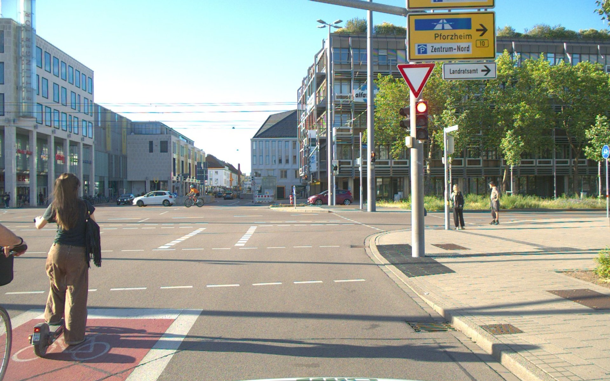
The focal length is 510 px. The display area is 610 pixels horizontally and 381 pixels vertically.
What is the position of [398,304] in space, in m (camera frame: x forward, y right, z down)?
(6.92, 1.20, 1.51)

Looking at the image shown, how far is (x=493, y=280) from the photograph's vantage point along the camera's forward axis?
26.7 ft

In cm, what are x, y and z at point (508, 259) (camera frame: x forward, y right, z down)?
(1017, 393, 137)

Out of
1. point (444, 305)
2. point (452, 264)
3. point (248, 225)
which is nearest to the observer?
point (444, 305)

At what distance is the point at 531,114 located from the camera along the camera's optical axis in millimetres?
54339

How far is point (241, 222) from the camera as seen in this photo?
72.3ft

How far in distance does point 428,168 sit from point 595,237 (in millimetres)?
49111

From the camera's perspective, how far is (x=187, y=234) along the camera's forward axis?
16614 millimetres

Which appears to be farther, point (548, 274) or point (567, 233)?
point (567, 233)

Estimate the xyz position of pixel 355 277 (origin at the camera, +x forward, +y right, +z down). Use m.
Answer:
(8.84, 0.79, 1.47)

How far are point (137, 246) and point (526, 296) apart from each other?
9.74m

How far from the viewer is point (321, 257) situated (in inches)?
443

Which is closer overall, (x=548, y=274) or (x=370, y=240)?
(x=548, y=274)

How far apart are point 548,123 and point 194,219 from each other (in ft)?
175

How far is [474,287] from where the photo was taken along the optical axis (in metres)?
7.75

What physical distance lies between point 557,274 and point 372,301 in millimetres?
3465

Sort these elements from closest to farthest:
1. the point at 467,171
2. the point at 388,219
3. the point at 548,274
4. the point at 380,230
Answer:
1. the point at 548,274
2. the point at 380,230
3. the point at 388,219
4. the point at 467,171

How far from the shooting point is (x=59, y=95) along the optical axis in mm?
72881

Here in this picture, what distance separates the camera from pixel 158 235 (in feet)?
54.3

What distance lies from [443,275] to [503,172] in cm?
6500

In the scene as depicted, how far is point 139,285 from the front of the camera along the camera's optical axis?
7936 mm

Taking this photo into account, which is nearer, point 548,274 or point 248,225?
point 548,274

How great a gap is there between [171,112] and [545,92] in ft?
160
